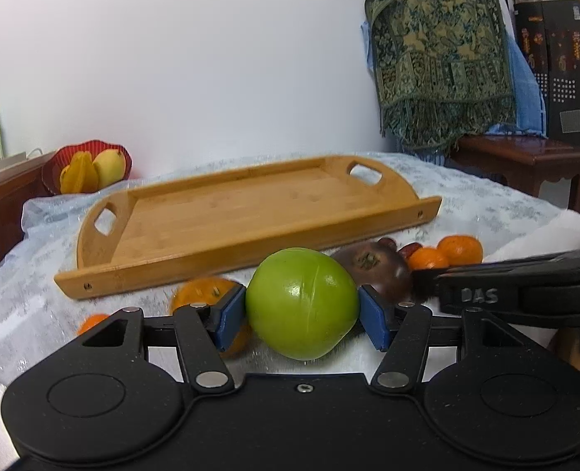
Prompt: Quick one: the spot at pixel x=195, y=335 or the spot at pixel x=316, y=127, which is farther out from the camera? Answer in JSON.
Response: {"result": "spot at pixel x=316, y=127"}

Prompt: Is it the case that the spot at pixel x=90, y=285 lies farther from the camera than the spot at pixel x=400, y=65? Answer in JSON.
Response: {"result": false}

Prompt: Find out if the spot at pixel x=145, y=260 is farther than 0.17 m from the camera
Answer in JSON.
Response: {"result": true}

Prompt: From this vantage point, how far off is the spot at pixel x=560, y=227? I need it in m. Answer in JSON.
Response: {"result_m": 0.210}

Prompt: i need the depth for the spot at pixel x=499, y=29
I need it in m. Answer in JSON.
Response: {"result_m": 0.759}

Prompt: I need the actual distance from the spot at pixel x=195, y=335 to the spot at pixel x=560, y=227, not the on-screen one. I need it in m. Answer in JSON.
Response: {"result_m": 0.312}

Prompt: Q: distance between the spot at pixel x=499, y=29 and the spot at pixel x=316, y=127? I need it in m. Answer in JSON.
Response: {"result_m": 0.843}

